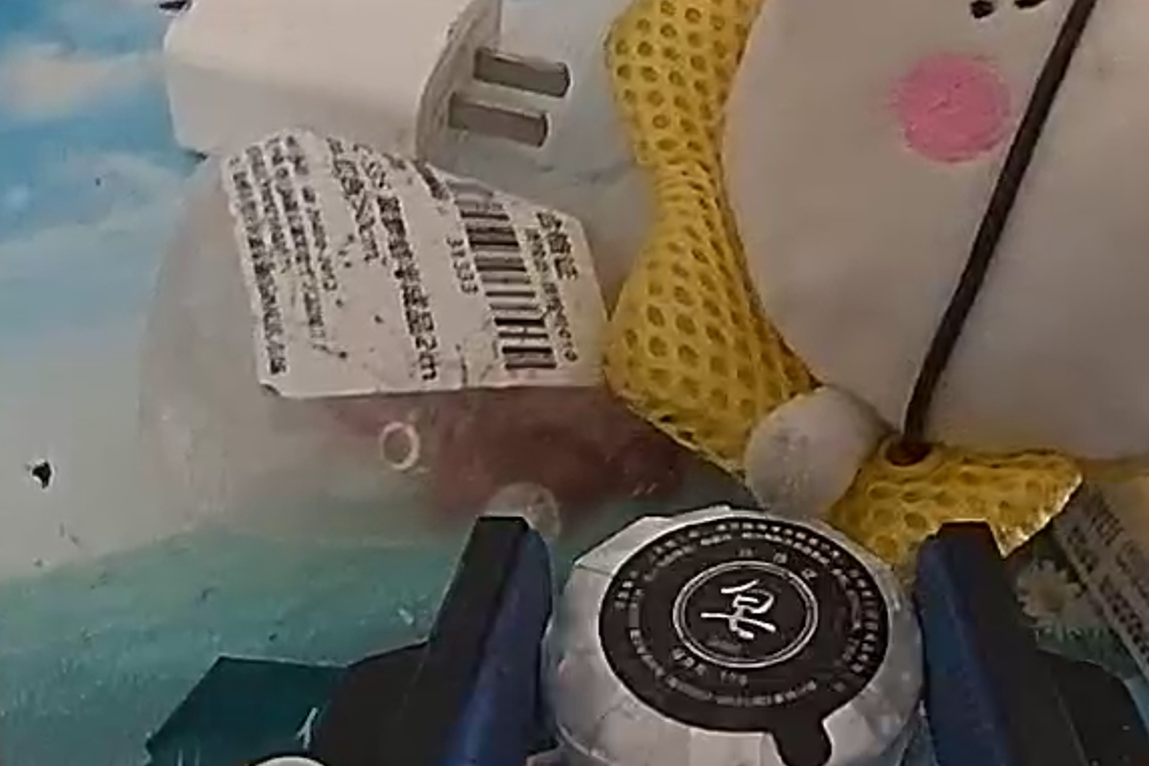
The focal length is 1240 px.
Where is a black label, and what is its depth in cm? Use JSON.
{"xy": [734, 618], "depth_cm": 11.4}
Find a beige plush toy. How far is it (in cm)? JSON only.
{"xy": [1057, 129], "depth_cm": 12.9}
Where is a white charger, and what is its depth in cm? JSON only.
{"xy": [342, 39], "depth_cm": 17.7}
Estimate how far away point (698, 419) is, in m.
0.152
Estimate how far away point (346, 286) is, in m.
0.136
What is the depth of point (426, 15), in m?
0.183
